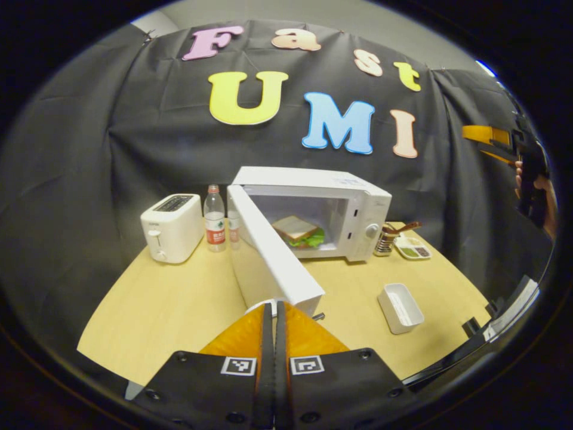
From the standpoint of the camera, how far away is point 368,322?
0.357m

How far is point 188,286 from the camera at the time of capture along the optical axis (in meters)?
0.408

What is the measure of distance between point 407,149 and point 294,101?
667 millimetres

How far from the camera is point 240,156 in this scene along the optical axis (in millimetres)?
743

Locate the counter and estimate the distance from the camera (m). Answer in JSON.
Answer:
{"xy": [172, 310], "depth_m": 0.322}

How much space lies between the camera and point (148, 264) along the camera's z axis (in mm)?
446

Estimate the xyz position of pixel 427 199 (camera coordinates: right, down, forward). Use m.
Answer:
(0.853, -0.112, 0.922)

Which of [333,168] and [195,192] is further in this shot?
[333,168]

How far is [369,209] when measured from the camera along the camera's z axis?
498 mm

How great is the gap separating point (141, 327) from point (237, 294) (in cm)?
25.8

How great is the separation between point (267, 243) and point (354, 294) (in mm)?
379

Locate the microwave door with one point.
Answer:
[274,263]

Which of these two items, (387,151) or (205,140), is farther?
(387,151)

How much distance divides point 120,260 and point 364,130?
1.437m

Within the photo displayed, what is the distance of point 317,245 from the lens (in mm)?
603

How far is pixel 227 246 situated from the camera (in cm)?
61.0

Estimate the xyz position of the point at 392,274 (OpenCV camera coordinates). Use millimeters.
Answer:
(357, 221, 539)

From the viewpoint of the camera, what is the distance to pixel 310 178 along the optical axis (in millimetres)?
552
